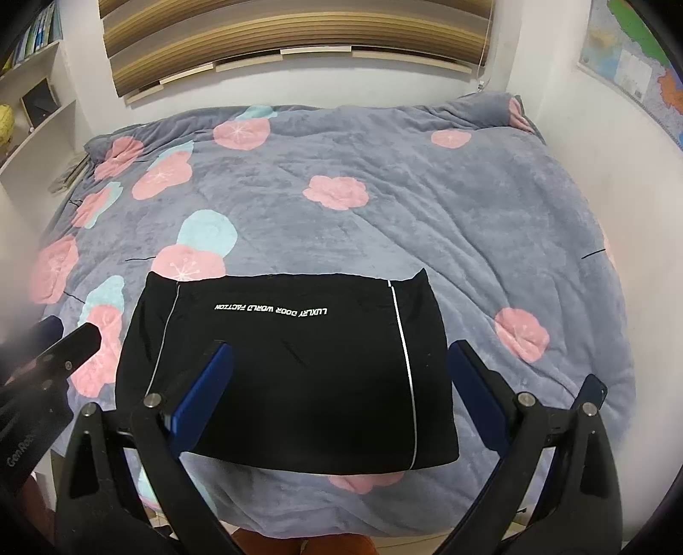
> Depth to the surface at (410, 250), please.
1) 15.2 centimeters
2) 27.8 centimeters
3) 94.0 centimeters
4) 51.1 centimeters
4
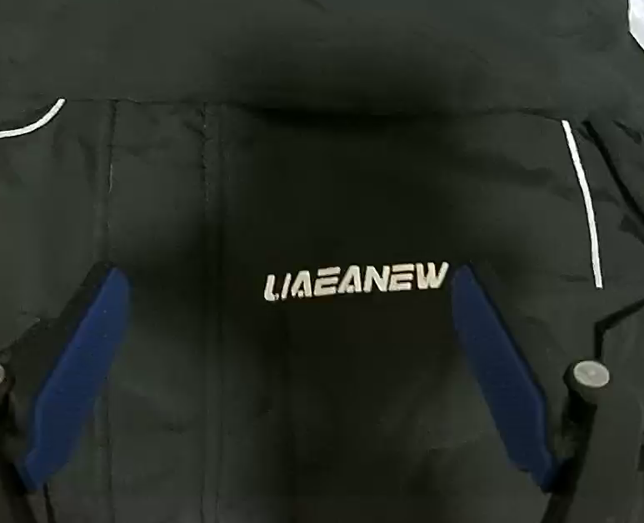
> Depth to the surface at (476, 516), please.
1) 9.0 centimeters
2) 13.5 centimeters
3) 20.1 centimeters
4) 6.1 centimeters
3
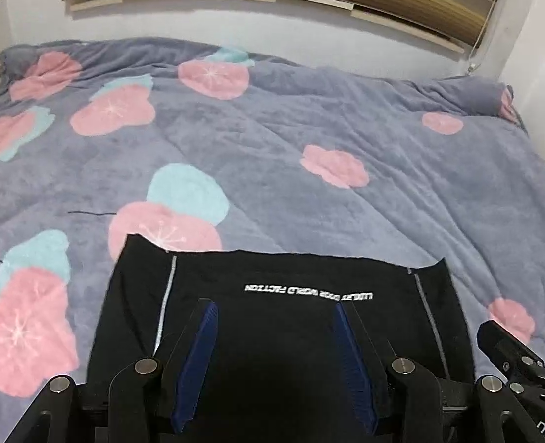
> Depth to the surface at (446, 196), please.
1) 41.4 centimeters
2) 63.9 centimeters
2
